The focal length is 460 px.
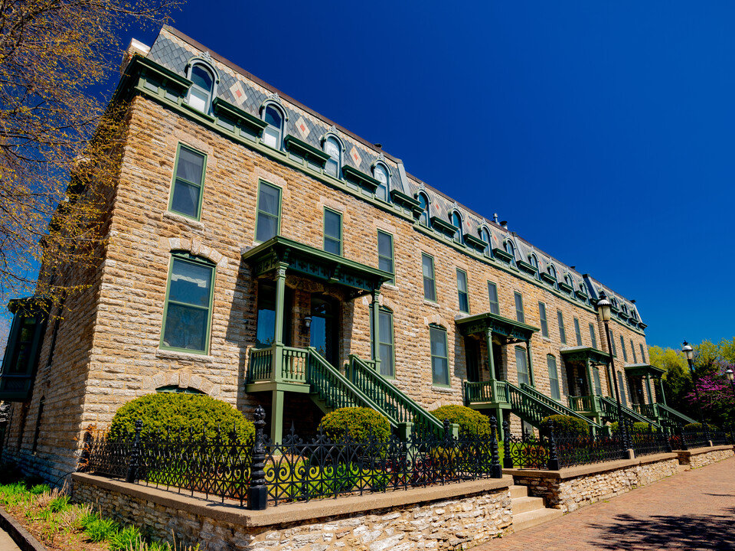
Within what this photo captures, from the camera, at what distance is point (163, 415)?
8.84 m

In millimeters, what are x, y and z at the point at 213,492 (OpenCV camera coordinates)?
(-1982, 2808, 5969)

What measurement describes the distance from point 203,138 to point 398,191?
26.4ft

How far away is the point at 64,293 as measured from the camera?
1492cm

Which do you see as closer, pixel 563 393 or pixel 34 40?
pixel 34 40

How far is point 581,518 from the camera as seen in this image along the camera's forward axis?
9151 millimetres

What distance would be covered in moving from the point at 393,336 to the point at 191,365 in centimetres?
741

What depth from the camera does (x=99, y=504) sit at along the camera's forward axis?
8.07m

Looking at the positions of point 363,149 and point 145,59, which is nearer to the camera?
point 145,59

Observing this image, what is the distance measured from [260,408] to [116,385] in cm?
581

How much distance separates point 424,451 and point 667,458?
41.1 feet

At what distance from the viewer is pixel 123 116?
38.5 ft

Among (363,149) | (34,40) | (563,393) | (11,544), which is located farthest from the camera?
(563,393)

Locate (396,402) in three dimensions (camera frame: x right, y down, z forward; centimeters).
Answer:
(84, 371, 1332)

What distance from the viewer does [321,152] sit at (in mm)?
15662

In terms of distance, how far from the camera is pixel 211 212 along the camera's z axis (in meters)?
12.3

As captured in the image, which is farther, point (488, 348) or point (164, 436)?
point (488, 348)

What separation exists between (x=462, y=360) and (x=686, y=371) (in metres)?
42.2

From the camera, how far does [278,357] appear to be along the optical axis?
11064 millimetres

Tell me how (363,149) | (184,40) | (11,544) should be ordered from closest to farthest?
(11,544) → (184,40) → (363,149)

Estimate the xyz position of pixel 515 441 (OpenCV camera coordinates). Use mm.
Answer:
(3823, 4292, 11725)

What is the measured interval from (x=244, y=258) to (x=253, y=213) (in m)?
1.55

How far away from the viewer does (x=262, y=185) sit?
13883 mm
